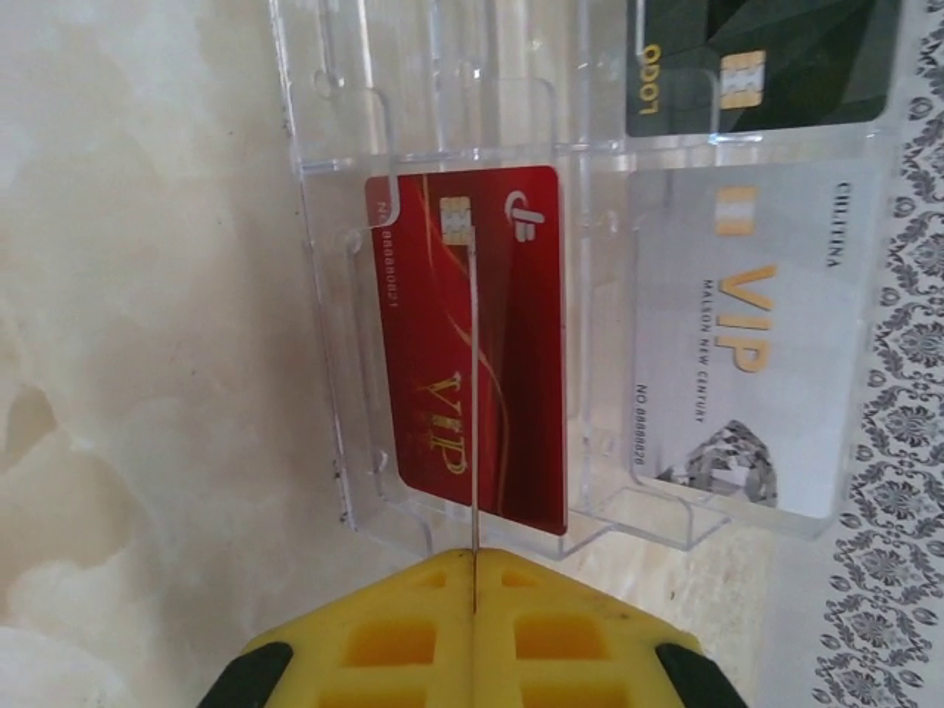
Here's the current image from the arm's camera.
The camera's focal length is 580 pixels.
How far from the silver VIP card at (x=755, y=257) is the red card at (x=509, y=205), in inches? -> 2.4 in
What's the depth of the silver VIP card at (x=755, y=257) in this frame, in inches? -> 5.3 in
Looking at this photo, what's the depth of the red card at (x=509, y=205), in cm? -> 12.3 cm
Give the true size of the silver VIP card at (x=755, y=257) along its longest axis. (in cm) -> 8.5 cm
